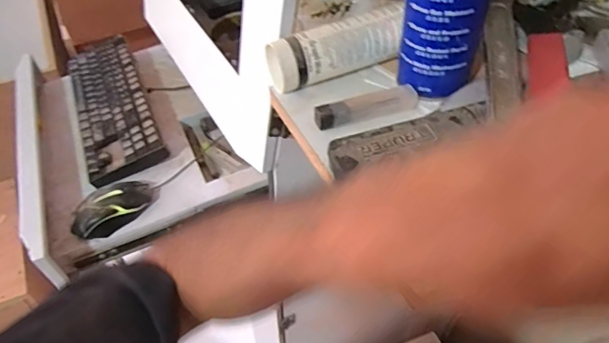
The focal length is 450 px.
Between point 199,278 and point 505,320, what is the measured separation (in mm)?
1046

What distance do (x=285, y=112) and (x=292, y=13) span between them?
0.305ft

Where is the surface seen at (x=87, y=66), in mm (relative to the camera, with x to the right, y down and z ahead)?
(-402, -192, 797)

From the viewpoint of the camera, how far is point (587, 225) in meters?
0.13

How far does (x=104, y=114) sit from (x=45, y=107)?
0.643 ft

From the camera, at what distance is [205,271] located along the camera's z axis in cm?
26.0

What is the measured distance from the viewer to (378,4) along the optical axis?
0.46 m

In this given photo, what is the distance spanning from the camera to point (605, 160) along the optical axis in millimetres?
137

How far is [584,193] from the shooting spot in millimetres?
134

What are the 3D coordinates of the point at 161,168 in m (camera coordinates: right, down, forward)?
(-0.216, -0.004, 0.652)

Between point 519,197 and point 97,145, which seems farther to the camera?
point 97,145

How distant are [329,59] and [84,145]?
43.3cm

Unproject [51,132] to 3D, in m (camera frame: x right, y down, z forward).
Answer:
(-0.447, -0.068, 0.747)

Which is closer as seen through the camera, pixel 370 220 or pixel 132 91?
pixel 370 220

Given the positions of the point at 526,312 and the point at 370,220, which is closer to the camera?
the point at 370,220

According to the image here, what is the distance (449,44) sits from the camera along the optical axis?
0.38 m

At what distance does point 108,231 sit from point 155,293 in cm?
33.0

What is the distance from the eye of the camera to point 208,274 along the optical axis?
0.26 m

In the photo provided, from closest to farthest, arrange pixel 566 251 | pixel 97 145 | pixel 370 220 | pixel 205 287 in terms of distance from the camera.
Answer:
pixel 566 251
pixel 370 220
pixel 205 287
pixel 97 145

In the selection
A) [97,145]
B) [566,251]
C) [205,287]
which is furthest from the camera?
[97,145]

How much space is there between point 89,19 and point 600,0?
1.29 m

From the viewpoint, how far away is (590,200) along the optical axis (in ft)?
0.43

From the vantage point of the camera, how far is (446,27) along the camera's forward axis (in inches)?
14.60
